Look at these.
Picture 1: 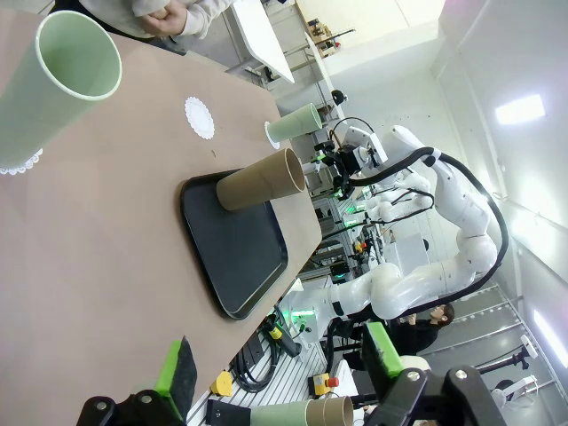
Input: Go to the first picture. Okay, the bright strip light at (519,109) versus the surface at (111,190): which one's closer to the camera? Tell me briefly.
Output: That would be the surface at (111,190).
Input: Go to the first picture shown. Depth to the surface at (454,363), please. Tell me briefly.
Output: I'd estimate 9.4 ft.
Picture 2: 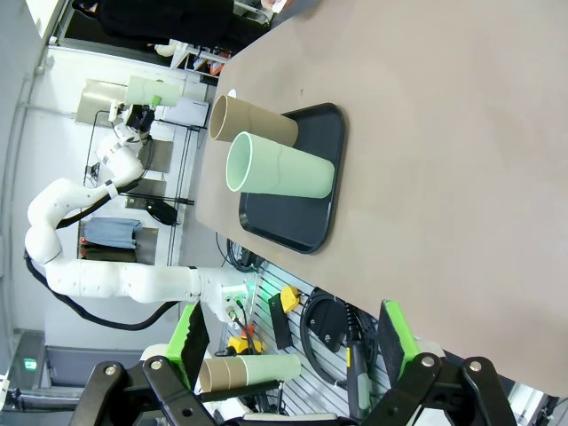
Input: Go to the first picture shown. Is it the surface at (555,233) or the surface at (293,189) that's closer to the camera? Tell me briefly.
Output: The surface at (293,189) is in front.
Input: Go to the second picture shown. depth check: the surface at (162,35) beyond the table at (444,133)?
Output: yes
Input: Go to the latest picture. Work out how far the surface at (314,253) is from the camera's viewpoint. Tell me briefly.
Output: It's roughly 1.8 ft from the lens.
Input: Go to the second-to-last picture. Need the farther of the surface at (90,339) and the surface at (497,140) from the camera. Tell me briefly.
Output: It's the surface at (497,140).
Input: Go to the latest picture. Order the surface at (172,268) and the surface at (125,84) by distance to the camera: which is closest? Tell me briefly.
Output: The surface at (172,268), by the look of it.
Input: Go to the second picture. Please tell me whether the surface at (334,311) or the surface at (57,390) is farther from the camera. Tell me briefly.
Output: I'd go with the surface at (57,390).
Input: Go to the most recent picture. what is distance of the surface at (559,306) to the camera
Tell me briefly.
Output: Approximately 0.7 ft.
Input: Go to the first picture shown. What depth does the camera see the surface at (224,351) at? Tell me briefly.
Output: Roughly 1.6 ft.
